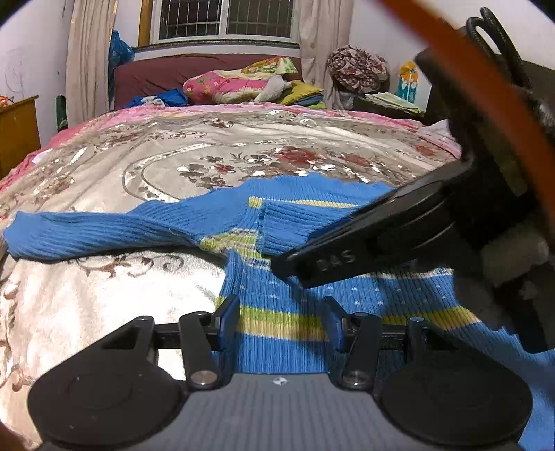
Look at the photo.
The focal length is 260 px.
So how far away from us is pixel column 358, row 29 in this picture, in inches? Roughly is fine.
67 in, roughly.
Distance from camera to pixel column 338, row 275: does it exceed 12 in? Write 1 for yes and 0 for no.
0
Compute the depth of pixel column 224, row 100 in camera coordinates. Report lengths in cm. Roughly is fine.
Somewhere near 146 cm.
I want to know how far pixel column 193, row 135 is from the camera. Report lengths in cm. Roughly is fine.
The camera is 55 cm from pixel column 193, row 135.
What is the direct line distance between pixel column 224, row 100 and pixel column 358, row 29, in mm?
They're about 1507 mm apart.
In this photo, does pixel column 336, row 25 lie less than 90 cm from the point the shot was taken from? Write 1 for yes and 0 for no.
0
